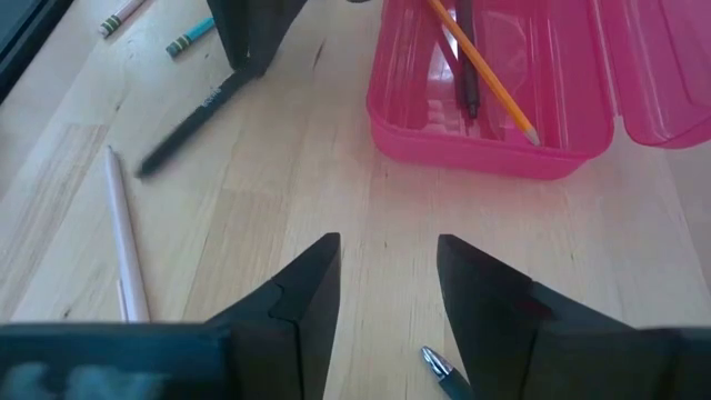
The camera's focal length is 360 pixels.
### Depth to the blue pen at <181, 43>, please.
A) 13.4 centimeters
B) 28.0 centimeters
B

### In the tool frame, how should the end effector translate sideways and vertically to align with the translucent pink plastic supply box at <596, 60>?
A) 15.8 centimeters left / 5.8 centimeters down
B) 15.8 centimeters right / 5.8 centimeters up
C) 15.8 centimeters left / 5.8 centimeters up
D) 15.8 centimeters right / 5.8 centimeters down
B

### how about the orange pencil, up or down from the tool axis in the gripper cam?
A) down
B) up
B

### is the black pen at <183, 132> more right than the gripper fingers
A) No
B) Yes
A

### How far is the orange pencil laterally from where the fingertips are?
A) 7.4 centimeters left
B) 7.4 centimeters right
B

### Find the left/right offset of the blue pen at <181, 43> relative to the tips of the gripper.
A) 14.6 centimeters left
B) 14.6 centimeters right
A

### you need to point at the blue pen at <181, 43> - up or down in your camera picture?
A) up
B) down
A

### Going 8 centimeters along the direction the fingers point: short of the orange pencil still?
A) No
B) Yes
B

